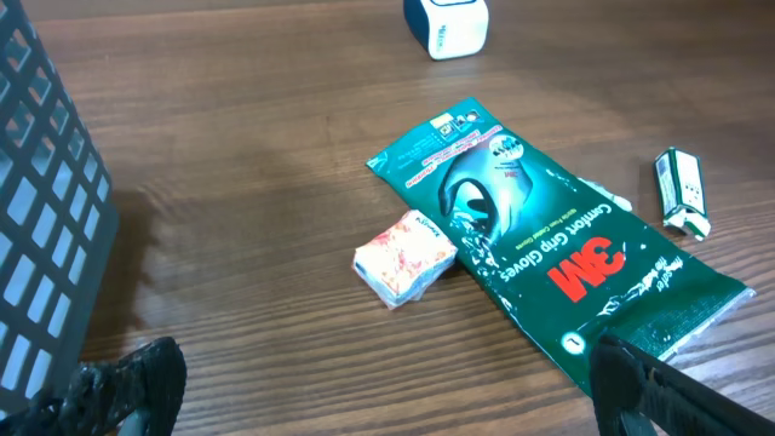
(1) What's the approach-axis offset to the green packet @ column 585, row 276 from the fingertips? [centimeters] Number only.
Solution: 17.3
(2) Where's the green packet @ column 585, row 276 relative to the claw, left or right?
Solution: right
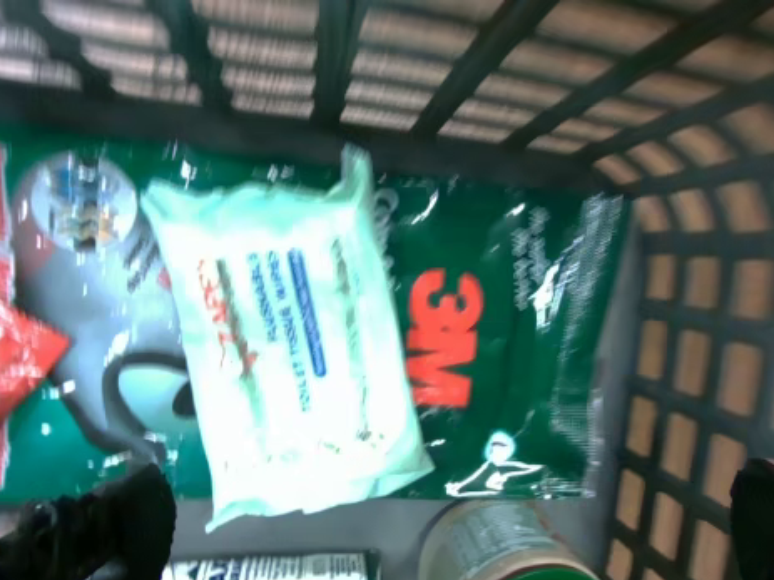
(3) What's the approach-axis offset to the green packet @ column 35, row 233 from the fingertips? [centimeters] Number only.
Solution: 9.8
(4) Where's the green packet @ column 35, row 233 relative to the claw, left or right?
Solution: left
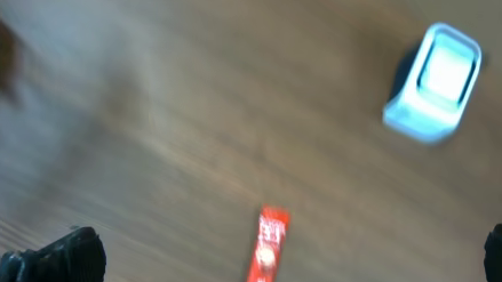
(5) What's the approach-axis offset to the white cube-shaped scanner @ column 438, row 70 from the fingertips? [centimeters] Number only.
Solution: 38.8
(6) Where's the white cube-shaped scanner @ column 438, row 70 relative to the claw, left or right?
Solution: right
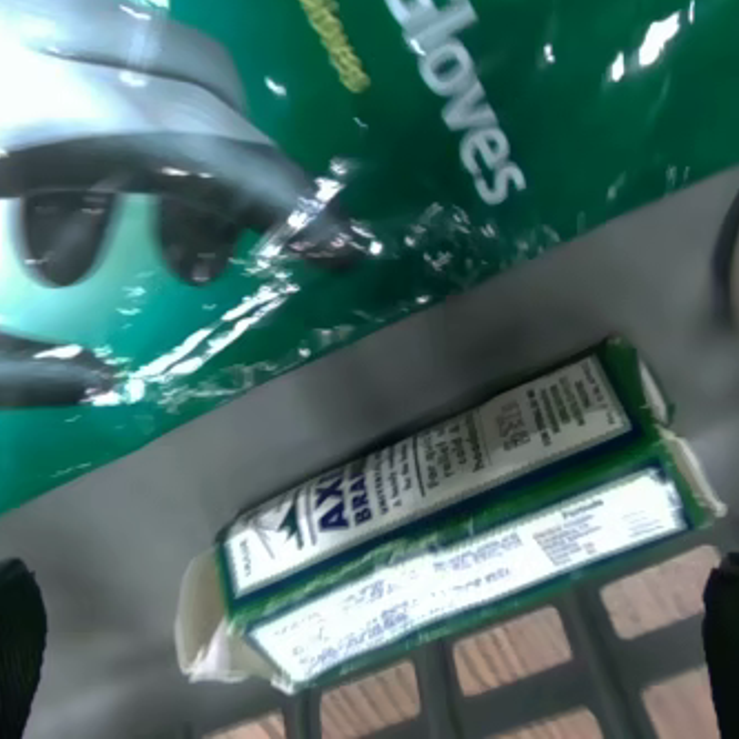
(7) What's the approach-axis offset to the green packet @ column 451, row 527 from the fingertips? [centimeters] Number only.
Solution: 3.0
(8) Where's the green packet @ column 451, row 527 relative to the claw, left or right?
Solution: right
